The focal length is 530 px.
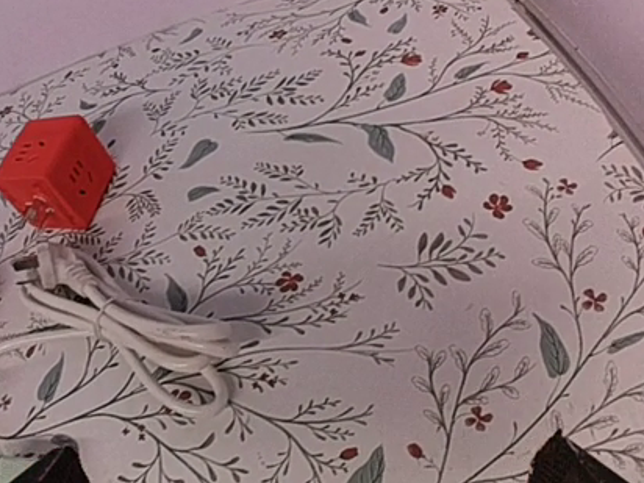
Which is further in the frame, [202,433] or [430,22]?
[430,22]

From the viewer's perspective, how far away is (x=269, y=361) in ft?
0.89

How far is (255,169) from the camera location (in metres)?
0.35

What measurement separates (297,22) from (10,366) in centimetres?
36.2

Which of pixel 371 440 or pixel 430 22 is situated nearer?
pixel 371 440

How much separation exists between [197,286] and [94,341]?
0.240 ft

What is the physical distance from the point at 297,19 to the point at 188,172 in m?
0.19

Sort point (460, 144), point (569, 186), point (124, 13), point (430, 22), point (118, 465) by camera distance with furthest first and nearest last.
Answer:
point (124, 13) → point (430, 22) → point (460, 144) → point (569, 186) → point (118, 465)

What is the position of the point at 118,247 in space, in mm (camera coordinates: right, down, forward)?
(-135, 5, 337)

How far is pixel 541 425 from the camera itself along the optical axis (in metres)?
0.23

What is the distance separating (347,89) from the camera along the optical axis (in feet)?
1.24

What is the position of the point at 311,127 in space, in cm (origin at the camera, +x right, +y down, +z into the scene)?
(-0.7, -7.9, 36.4)

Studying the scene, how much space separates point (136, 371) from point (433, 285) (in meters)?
0.16

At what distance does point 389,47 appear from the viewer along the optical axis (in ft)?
1.31

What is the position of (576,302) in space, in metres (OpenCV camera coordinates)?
(0.132, 0.033, 0.255)

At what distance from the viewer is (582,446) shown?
21.5 centimetres

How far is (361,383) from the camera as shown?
25.6 centimetres

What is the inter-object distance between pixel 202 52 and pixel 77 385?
30.7 cm

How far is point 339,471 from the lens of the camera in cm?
23.3

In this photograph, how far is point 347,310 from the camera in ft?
0.92

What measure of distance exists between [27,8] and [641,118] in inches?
22.13

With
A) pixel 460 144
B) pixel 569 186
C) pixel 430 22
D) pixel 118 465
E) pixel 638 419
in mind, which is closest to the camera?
pixel 638 419

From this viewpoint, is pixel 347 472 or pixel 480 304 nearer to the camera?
pixel 347 472
